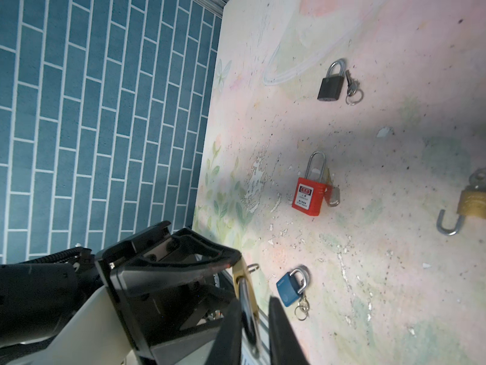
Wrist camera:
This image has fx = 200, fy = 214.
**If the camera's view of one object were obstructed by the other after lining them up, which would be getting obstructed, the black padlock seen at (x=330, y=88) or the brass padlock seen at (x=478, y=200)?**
the black padlock

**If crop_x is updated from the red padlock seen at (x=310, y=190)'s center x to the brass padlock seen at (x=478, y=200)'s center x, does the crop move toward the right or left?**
right

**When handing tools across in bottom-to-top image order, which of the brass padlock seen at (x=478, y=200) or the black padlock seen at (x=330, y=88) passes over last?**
the black padlock

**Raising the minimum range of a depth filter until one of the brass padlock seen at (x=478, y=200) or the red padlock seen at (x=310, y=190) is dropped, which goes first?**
the brass padlock

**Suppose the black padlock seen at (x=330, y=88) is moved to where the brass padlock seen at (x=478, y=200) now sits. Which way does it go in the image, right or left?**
right

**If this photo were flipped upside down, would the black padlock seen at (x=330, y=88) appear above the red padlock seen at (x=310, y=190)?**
no

